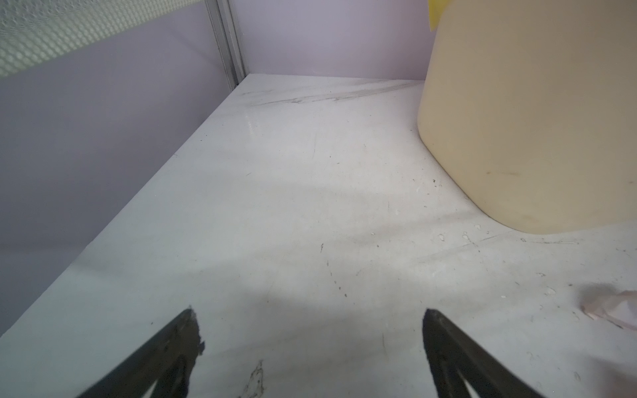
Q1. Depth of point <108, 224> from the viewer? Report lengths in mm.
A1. approx. 223 mm

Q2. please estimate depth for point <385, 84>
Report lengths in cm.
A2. approx. 36.5 cm

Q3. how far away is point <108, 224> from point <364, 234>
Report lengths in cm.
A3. approx. 24.9 cm

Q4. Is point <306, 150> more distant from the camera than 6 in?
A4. yes

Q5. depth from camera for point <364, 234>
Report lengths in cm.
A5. approx. 18.7 cm

